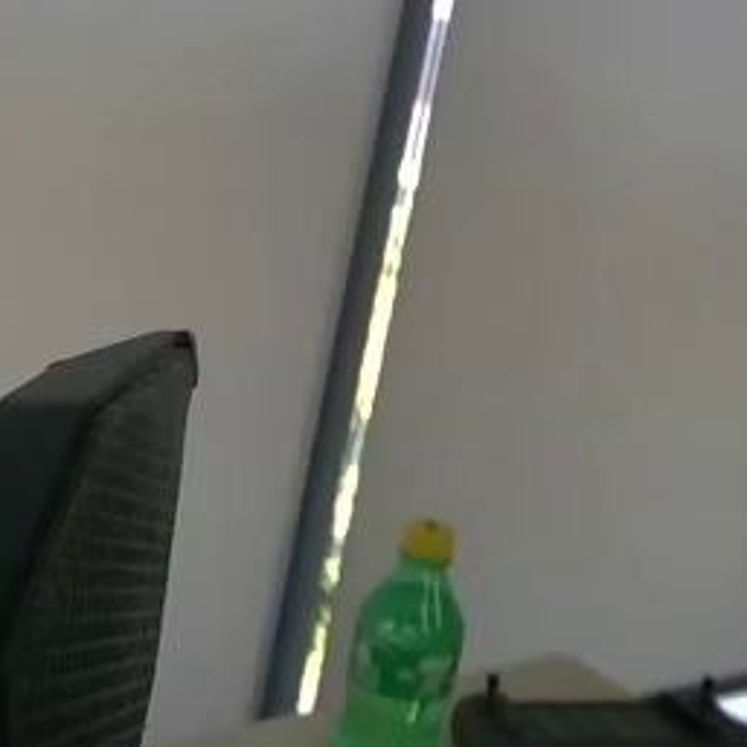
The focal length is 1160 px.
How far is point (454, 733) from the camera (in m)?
0.716
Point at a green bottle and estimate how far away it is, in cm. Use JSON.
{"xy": [399, 661], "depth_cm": 63.1}
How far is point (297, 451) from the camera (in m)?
0.958
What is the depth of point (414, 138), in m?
0.933
